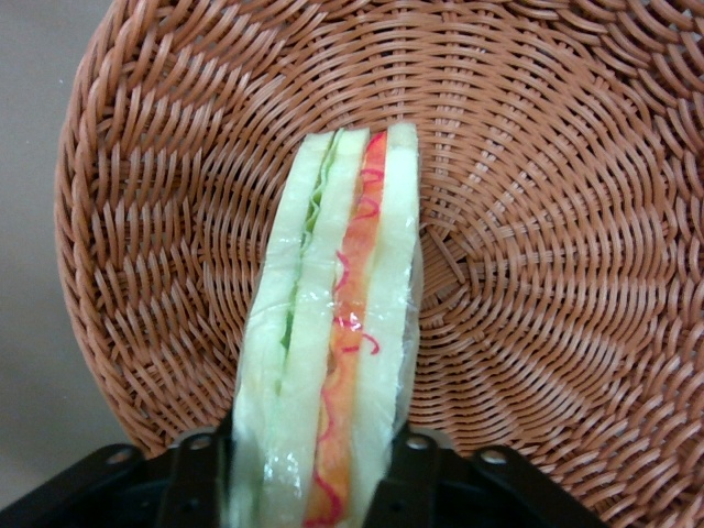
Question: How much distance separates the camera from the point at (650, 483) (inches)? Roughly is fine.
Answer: About 7 in

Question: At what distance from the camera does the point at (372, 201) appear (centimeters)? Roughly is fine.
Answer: About 14 cm

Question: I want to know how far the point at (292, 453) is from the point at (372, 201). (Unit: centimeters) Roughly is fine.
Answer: About 8 cm

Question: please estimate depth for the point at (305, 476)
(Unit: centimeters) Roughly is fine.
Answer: About 11 cm

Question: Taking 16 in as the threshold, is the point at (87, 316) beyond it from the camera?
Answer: No

